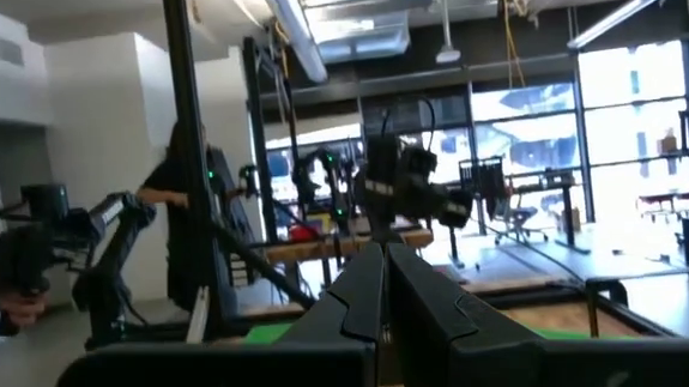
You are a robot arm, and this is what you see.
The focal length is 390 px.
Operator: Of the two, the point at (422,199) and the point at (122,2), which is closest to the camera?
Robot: point at (422,199)
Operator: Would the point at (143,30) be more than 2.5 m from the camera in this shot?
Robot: yes
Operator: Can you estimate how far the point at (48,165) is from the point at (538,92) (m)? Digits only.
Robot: 5.7
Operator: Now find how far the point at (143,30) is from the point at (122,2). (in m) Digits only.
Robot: 0.3
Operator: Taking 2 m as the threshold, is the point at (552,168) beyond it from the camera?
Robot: yes
